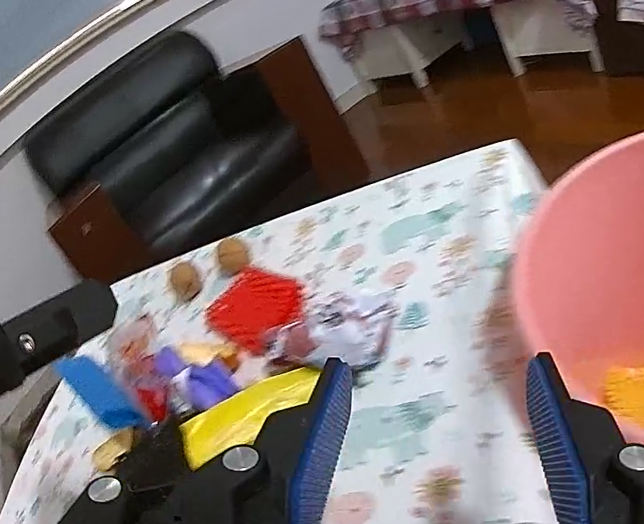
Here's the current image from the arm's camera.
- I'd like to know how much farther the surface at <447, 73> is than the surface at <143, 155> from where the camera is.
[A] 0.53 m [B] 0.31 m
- [A] 0.53 m
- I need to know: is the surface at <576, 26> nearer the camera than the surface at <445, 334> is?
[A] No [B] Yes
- [A] No
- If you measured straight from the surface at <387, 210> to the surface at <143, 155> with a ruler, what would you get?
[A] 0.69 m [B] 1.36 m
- [B] 1.36 m
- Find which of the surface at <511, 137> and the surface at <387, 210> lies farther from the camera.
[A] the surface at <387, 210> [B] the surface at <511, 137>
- [B] the surface at <511, 137>
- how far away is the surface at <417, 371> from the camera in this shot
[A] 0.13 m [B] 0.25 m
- [B] 0.25 m
